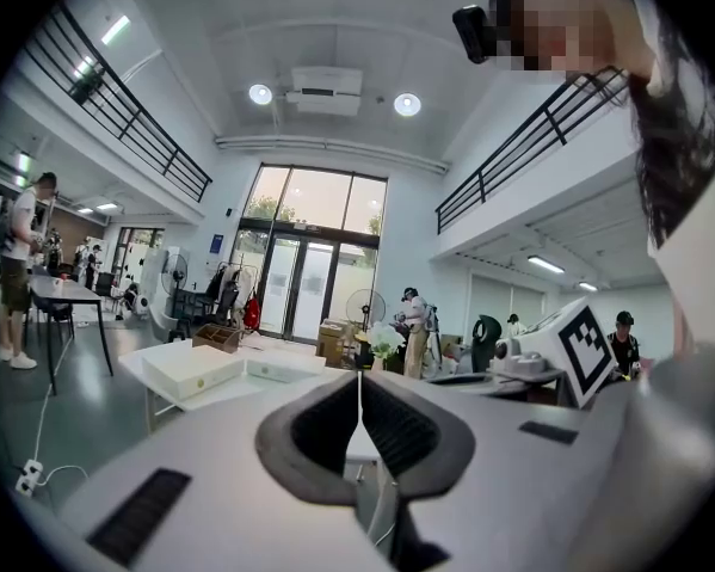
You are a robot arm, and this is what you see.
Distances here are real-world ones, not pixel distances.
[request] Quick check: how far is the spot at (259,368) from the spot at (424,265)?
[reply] Approx. 383 cm
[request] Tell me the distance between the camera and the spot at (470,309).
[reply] Approx. 389 cm
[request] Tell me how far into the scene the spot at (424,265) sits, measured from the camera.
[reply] Approx. 388 cm
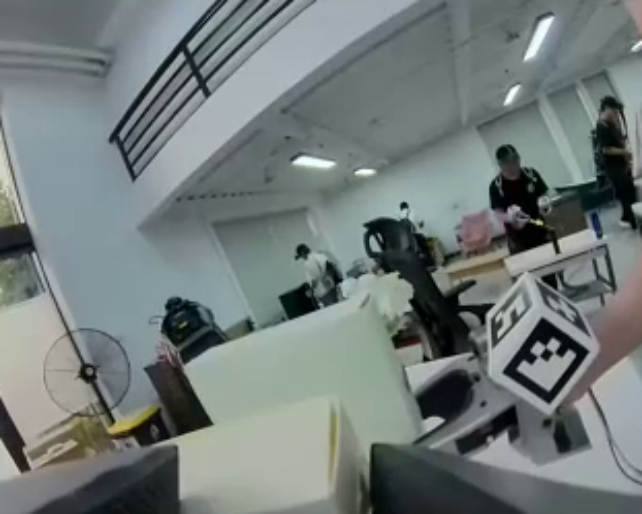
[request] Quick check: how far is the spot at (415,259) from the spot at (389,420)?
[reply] Approx. 88 cm
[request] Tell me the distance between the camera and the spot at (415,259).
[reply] Approx. 109 cm
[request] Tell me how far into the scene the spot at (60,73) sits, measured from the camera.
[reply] Approx. 293 cm
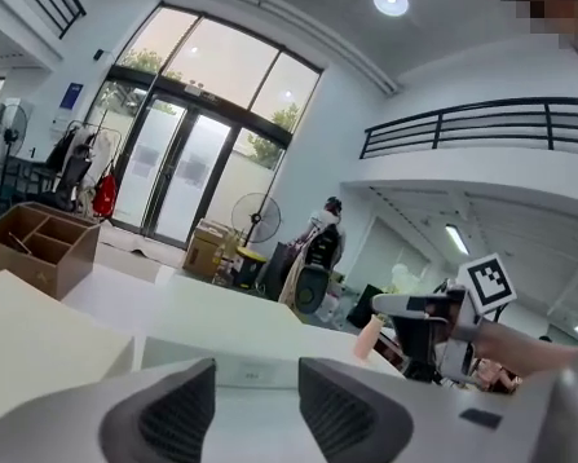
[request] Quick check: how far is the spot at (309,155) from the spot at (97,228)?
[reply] Approx. 356 cm
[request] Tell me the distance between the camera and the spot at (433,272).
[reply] Approx. 573 cm
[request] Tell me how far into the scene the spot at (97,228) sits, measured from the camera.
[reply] Approx. 29 cm
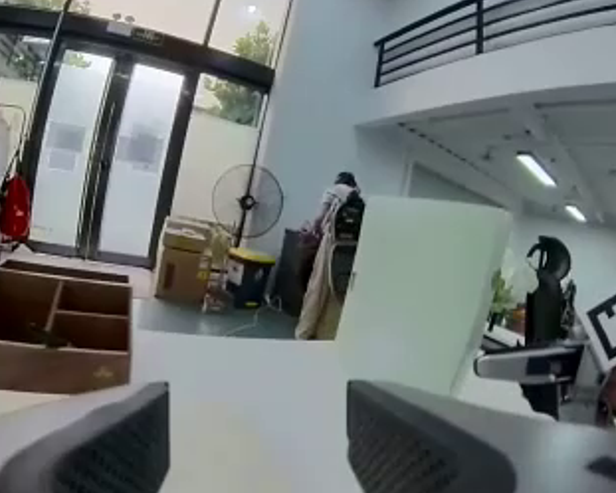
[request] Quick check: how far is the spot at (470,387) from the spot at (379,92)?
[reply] Approx. 371 cm
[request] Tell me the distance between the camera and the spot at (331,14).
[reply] Approx. 335 cm
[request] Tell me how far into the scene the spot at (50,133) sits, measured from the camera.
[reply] Approx. 231 cm
